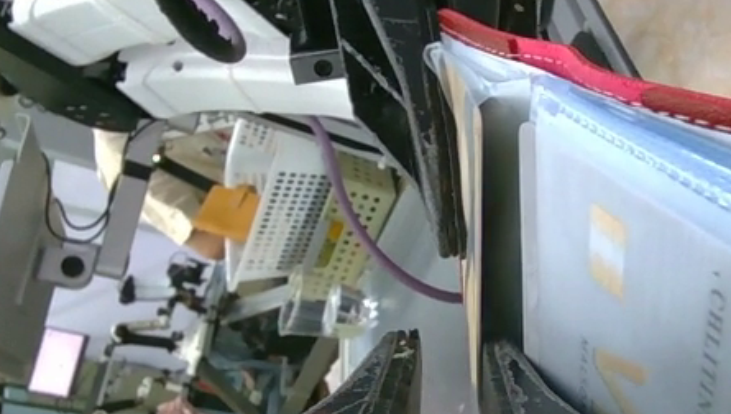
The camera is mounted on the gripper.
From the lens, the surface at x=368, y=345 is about 864 mm away.
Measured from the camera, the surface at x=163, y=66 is 475 mm away.
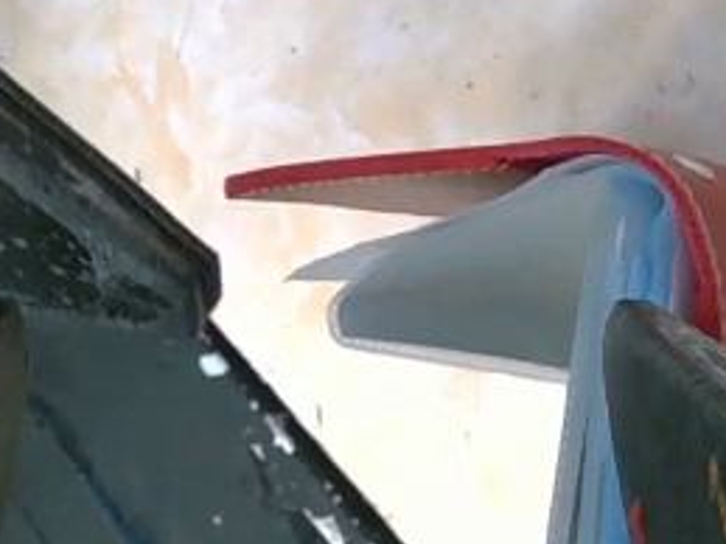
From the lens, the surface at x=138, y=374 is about 370 mm away.
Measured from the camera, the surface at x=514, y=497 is 286 mm away.
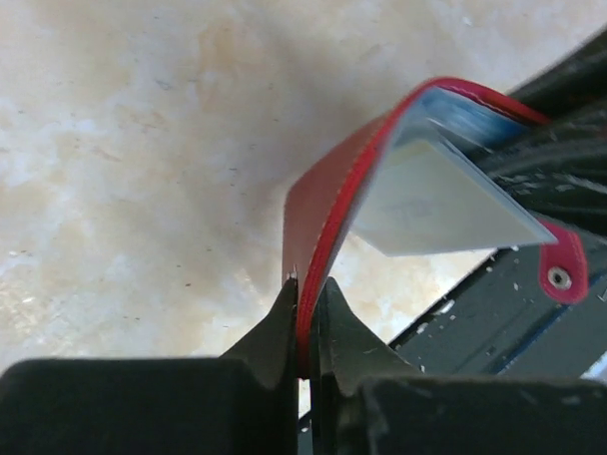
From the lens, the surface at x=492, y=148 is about 122 mm away.
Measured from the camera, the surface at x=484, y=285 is 256 mm away.
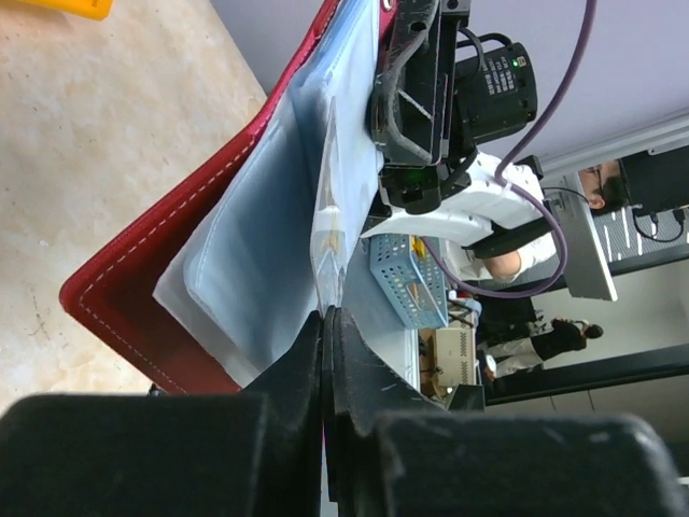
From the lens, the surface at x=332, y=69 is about 132 mm away.
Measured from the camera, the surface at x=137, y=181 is 382 mm away.
